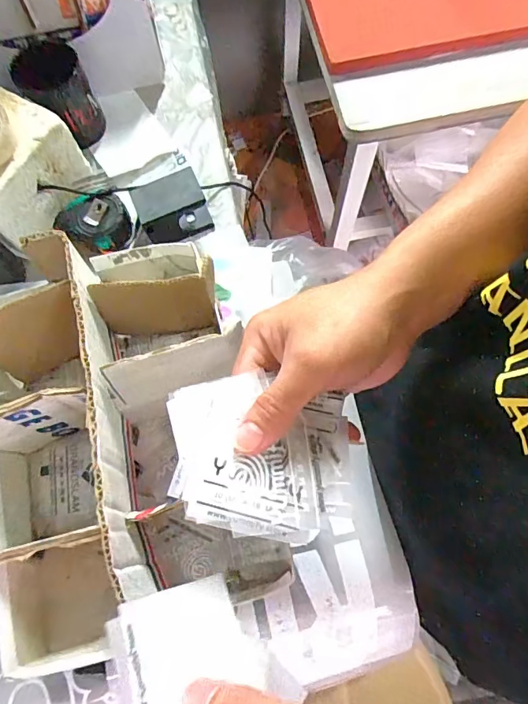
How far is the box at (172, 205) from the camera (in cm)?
55.6
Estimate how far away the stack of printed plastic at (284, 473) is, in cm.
24.1
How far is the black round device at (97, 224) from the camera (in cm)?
55.2
